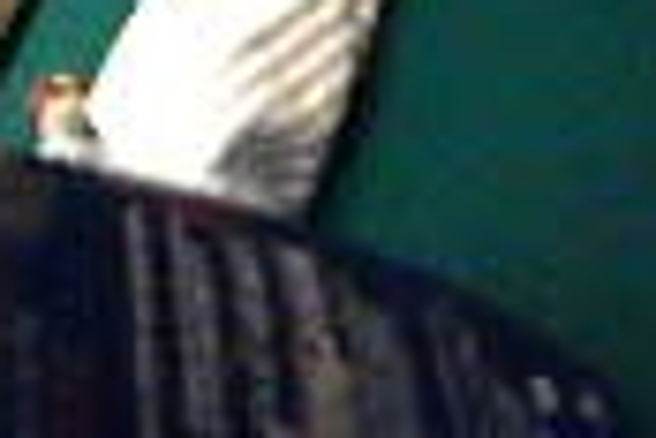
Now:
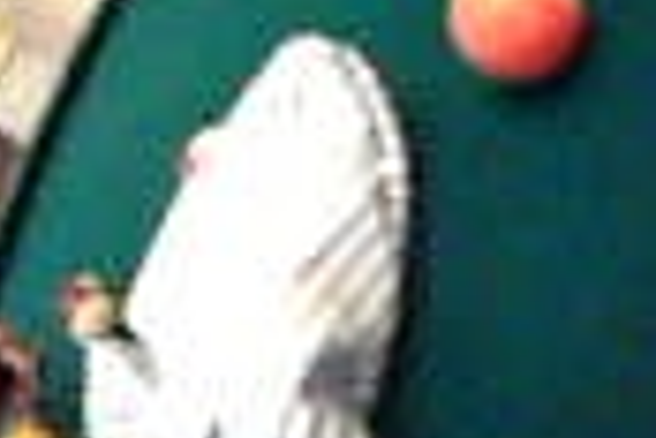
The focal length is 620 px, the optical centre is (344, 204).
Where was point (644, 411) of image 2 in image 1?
[587, 246]
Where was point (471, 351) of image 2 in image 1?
[415, 157]
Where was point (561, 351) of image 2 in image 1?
[509, 167]
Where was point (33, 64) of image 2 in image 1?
out of view
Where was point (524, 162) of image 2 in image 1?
out of view
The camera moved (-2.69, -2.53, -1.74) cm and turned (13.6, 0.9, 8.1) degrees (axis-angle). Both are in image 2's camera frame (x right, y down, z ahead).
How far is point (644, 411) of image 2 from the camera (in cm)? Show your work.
Same point in image 1: (587, 246)
Lens distortion: too large to triangulate
Depth by eye ≈ 17.4 cm
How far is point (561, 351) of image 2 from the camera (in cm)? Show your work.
Same point in image 1: (509, 167)
Lens distortion: too large to triangulate
Depth by eye ≈ 20.7 cm
